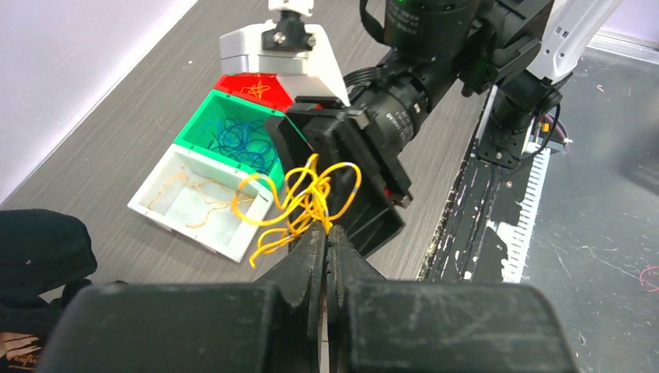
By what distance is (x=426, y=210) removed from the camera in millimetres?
557

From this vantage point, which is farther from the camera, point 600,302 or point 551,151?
point 551,151

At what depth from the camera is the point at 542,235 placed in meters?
0.528

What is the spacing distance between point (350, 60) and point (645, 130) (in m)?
0.561

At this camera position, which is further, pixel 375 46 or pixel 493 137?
pixel 375 46

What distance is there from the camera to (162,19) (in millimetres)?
762

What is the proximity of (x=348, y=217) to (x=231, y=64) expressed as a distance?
0.384 ft

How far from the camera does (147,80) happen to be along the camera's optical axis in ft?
2.308

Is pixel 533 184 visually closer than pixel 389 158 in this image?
No

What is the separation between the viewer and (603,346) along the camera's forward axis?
1.503ft

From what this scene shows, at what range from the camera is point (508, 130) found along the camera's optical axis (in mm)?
599

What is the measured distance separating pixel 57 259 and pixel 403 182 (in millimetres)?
313

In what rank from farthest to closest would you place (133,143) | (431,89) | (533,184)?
(133,143), (533,184), (431,89)

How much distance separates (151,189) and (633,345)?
0.728 meters

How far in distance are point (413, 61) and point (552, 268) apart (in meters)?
0.448

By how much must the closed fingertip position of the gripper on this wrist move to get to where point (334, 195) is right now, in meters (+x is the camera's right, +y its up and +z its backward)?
(0.006, 0.014, -0.055)

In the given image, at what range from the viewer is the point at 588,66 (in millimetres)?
666

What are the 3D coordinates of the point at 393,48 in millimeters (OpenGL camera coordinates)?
(43, 94, -223)

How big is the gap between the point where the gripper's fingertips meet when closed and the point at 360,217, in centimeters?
8.4

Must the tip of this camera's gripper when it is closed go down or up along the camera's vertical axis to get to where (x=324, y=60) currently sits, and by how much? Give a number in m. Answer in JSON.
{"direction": "up", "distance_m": 0.093}

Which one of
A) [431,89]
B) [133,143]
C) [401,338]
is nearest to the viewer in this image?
[401,338]

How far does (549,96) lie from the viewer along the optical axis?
0.493 meters

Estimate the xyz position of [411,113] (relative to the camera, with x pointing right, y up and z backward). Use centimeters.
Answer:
(5.7, 5.2, -23.2)

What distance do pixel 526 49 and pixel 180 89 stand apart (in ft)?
2.095

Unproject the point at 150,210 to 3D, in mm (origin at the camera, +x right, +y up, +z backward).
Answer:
(-264, -33, -493)

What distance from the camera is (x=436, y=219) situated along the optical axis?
0.550m

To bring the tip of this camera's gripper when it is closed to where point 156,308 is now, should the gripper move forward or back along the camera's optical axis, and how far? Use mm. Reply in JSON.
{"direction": "back", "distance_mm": 117}
